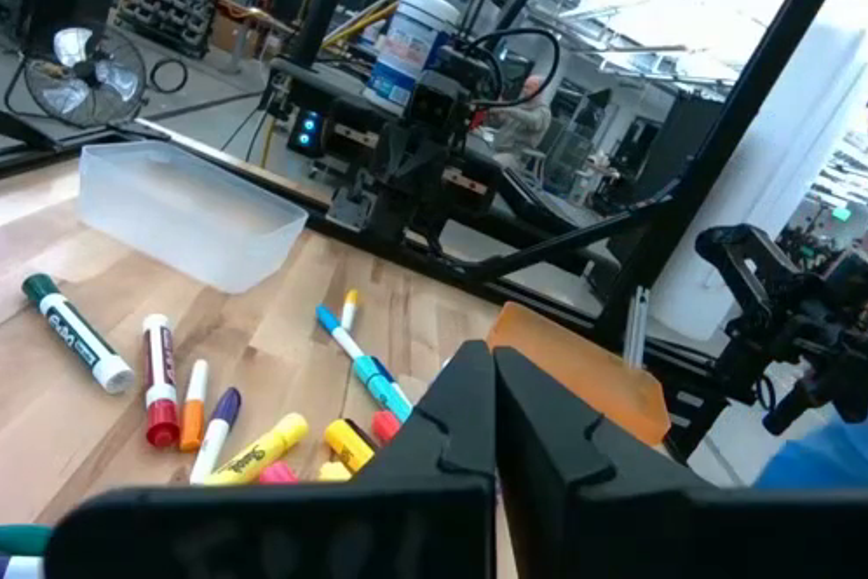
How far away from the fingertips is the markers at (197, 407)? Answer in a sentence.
Distance from the claw tips to the markers at (197, 407) is estimated at 0.318 m.

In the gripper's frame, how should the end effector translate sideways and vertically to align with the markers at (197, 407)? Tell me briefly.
Shift 0.173 m left and 0.154 m down.

